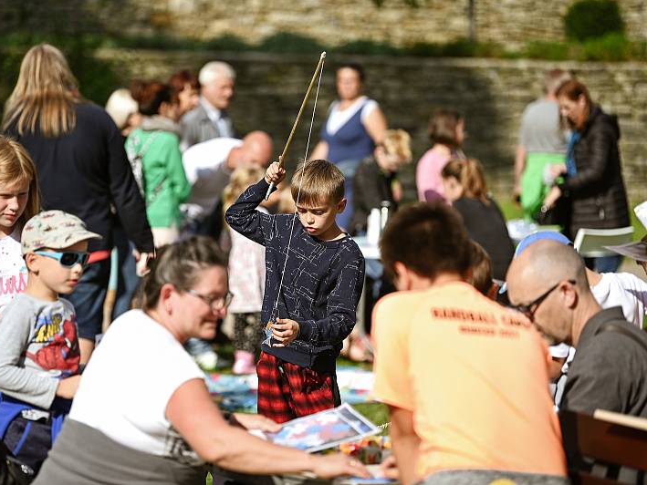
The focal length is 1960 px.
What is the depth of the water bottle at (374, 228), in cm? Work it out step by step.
Opposite edges: (376, 208), (372, 245)
Real span ≈ 29.1 cm
Span in pixels = sqrt((376 - 372)^2 + (245 - 208)^2) = 37 px
Depth = focal length * real span / span in pixels = 1960 * 29.1 / 37 = 1541.5 cm
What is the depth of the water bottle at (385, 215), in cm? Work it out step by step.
Opposite edges: (386, 201), (383, 230)
Real span ≈ 23.1 cm
Span in pixels = sqrt((386 - 383)^2 + (230 - 201)^2) = 29 px
Depth = focal length * real span / span in pixels = 1960 * 23.1 / 29 = 1561.2 cm
